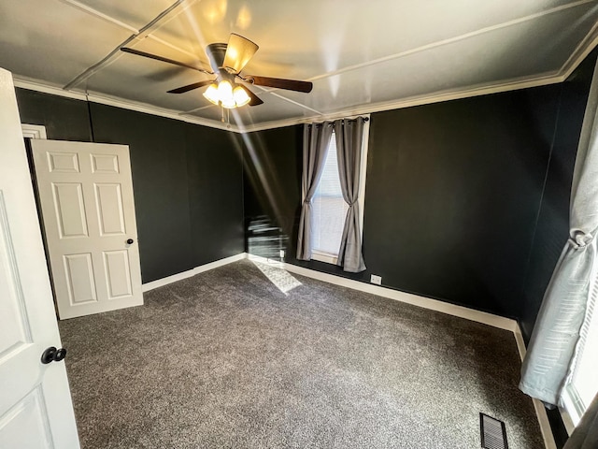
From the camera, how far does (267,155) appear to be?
4.18 metres

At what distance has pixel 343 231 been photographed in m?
3.45

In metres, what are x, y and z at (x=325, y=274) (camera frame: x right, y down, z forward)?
(0.42, 0.78, 3.79)

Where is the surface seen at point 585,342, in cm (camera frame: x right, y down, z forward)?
(155, 64, 130)

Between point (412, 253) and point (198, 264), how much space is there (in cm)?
330

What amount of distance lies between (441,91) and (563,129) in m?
1.06

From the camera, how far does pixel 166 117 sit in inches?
135

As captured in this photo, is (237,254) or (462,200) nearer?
(462,200)

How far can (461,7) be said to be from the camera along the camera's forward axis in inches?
52.9

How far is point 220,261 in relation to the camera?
4395 millimetres

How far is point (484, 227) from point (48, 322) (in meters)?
3.41

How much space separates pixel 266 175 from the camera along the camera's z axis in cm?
427

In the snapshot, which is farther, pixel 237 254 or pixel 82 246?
pixel 237 254

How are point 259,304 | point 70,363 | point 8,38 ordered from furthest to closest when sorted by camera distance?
1. point 259,304
2. point 70,363
3. point 8,38

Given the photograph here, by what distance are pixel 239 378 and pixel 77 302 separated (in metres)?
2.22

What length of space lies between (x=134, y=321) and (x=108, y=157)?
6.04ft

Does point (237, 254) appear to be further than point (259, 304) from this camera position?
Yes

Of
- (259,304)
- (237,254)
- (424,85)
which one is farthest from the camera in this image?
(237,254)

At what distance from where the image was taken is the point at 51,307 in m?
1.01

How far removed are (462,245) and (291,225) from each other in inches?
96.0

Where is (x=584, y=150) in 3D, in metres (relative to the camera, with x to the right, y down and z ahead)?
(1.51, -0.39, 1.28)

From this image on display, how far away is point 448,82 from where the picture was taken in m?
2.31

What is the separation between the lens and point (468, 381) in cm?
189
